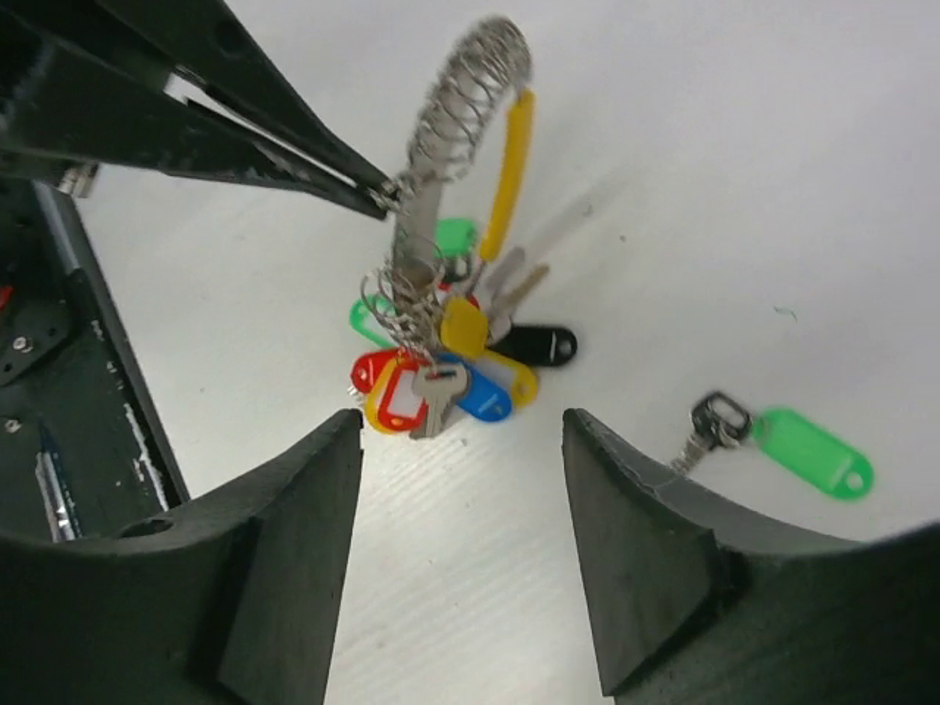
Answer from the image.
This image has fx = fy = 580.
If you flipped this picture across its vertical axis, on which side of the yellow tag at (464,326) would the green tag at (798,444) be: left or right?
left
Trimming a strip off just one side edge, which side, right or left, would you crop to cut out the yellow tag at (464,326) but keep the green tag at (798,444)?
left
